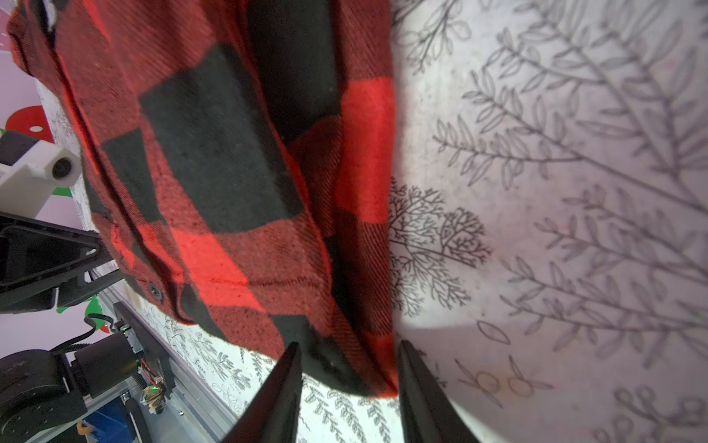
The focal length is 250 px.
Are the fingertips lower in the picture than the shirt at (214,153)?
yes

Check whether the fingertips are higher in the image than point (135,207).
no

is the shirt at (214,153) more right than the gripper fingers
no

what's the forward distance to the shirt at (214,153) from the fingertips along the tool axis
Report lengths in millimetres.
approx. 6 millimetres

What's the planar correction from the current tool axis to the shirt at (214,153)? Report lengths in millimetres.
36 millimetres to the left, 71 millimetres up

